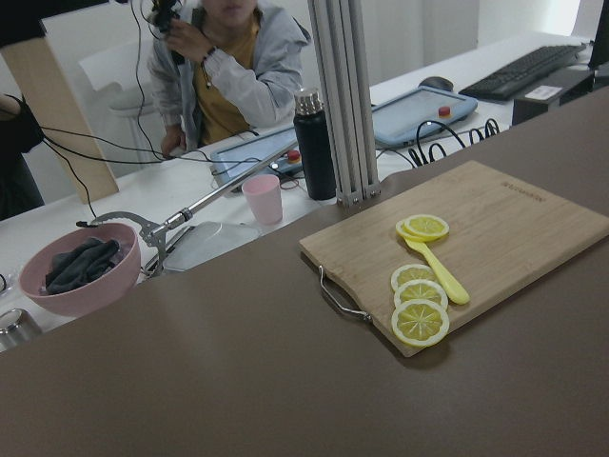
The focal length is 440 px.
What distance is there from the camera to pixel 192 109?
1281 millimetres

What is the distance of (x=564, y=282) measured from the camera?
48.1 centimetres

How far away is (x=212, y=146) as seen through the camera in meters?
1.123

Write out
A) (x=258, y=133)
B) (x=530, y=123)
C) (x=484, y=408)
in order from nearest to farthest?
(x=484, y=408)
(x=530, y=123)
(x=258, y=133)

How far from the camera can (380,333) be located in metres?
0.471

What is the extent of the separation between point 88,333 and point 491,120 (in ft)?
2.845

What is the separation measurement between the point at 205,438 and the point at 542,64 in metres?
1.108

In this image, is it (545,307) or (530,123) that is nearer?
(545,307)

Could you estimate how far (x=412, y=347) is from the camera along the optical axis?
437mm

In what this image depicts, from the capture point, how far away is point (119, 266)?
0.649m

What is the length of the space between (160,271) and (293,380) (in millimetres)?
361

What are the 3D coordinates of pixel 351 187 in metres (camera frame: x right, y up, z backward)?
(0.070, 0.067, -0.671)

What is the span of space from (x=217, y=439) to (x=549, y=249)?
0.409 metres

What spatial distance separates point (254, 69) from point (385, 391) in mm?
1012

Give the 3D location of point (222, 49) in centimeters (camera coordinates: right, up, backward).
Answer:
(-22.3, 48.6, -118.9)

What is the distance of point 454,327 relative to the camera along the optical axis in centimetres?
45.6

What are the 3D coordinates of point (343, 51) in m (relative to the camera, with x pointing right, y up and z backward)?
(0.049, 0.231, -0.570)

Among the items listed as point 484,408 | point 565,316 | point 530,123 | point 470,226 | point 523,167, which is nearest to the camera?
point 484,408

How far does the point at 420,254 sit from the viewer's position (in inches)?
20.66

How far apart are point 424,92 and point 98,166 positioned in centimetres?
80.7

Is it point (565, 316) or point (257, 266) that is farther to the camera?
point (257, 266)

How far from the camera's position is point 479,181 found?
62.1 centimetres

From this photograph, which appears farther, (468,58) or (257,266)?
(468,58)
